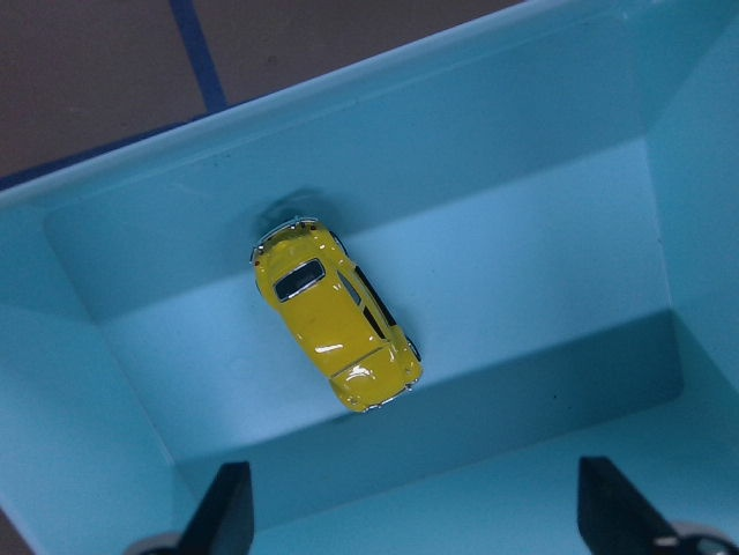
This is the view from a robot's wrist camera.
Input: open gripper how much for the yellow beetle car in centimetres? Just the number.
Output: 4.3
